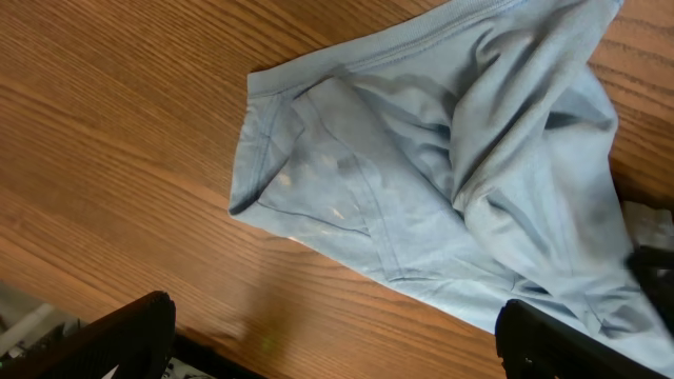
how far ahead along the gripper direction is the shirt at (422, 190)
0.172 metres.

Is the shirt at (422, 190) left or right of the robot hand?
Confirmed: right.

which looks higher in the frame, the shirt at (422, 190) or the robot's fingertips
In the frame, the shirt at (422, 190) appears higher than the robot's fingertips.

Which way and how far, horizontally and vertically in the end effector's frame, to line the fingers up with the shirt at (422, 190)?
The gripper should go 0.067 metres right and 0.046 metres down.

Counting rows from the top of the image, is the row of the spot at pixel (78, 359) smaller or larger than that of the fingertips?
The row number is larger for the spot at pixel (78, 359).

